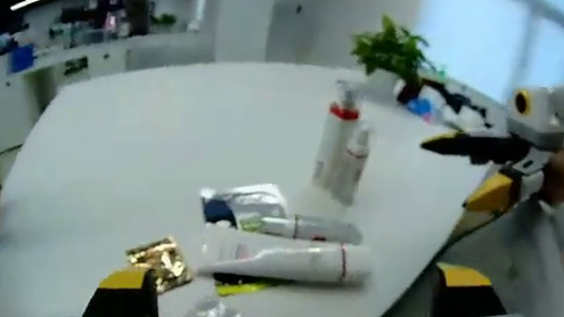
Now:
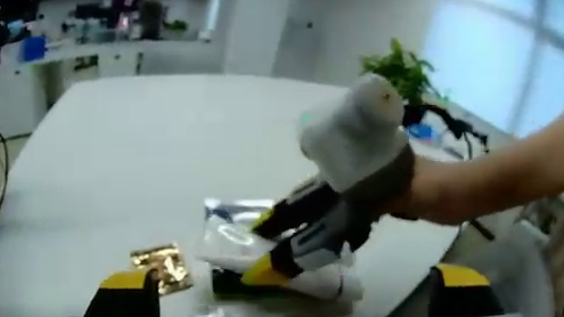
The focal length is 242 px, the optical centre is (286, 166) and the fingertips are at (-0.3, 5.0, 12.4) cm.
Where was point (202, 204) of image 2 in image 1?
[197, 195]
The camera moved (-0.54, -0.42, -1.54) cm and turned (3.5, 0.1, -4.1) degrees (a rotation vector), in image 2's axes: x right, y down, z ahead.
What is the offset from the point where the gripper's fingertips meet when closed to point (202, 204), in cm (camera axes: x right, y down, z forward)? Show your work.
In image 1: (197, 195)
Lens distortion: small
Without the rotation = (197, 195) rotated by (-3.5, -0.1, 4.1) degrees = (193, 204)
Disparity in x = 193 − 202 = -9 px, too small to triangulate
Estimated depth ≈ 33.7 cm
Right of the camera ≈ -12.4 cm
Down from the camera ≈ 5.5 cm
Offset = (right, down, depth) − fingertips = (-12.4, 5.5, 33.7) − (-0.3, 5.0, 12.4) = (-12.1, 0.5, 21.3) cm
Between the fingers? no
